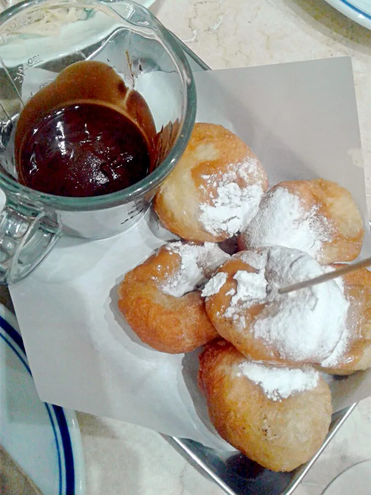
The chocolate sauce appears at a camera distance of 0.303 metres.
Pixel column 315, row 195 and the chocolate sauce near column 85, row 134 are 0.108 metres apart.
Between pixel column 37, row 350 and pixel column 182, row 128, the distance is 0.115 metres.
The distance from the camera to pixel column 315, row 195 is 0.308 metres.
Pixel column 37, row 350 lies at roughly 0.296 metres from the camera.
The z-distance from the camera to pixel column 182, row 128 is 0.284 metres.
